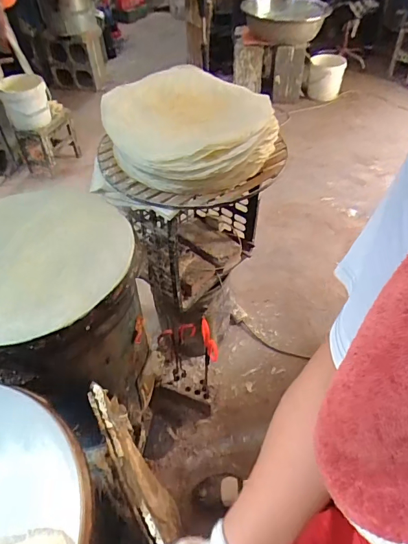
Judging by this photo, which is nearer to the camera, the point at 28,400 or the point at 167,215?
the point at 28,400

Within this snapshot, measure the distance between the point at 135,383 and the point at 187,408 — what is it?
580 millimetres

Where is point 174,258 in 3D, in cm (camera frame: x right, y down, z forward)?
(-7.8, -3.5, 108.9)

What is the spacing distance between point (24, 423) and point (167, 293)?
788 mm

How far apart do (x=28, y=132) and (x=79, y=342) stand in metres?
2.298

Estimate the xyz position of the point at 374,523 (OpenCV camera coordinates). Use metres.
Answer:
(0.094, 0.138, 0.225)

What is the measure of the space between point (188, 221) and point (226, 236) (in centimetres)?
15.3

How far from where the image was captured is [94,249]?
77.6cm

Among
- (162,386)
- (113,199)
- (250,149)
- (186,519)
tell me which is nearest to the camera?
(250,149)

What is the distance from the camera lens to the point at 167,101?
3.173 ft

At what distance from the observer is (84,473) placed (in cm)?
48.6

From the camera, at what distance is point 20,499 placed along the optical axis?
46.3 centimetres

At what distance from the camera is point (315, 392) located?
0.374 meters

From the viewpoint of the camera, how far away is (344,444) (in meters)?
0.233

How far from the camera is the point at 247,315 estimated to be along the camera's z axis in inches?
69.12

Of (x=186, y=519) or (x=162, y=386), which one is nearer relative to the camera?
(x=186, y=519)

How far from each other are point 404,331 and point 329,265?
1.811 meters

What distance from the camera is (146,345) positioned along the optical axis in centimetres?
93.7

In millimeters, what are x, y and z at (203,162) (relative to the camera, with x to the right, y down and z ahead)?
(-1, -231, 862)

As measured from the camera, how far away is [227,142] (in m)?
0.855

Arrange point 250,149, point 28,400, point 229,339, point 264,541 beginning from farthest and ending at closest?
1. point 229,339
2. point 250,149
3. point 28,400
4. point 264,541

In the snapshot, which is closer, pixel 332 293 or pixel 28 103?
pixel 332 293

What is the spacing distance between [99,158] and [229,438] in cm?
100.6
